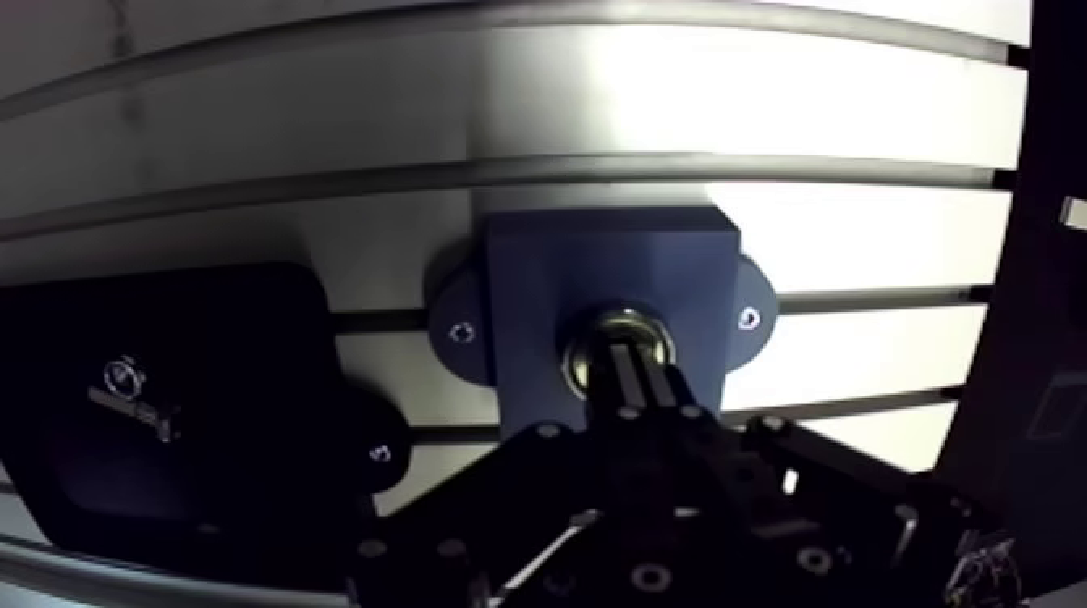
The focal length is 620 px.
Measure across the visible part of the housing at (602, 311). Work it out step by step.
True size ≈ 11.6 cm
Edge pixels: (430, 334), (771, 290)
Size in pixels = √((771 - 430)² + (334 - 290)²) = 344 px
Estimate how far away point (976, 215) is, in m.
0.193
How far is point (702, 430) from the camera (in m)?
0.128
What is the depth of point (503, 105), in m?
0.180
